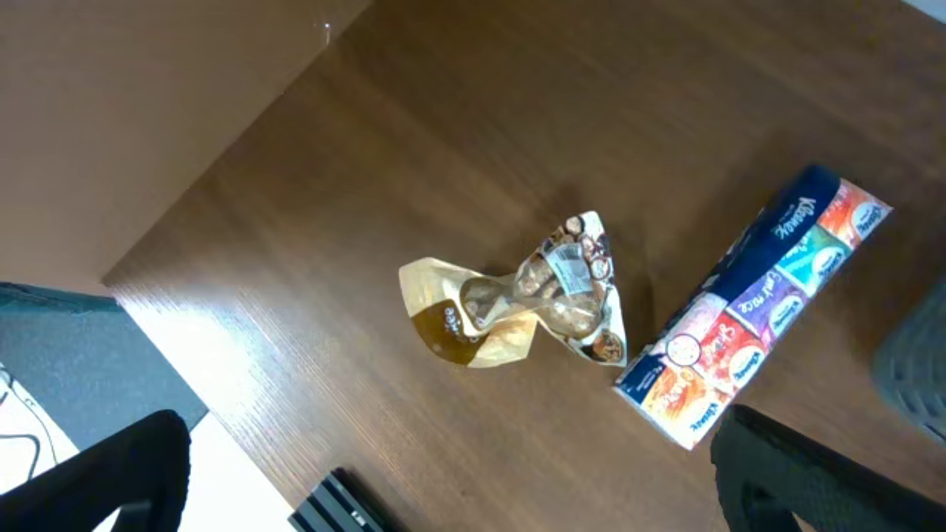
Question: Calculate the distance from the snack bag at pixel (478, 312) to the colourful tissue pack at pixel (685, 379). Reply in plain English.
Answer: Close to 0.184 metres.

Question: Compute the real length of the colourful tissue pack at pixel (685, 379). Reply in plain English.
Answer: around 0.266 metres

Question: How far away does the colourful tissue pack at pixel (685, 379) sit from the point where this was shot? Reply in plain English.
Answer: About 0.395 metres from the camera.

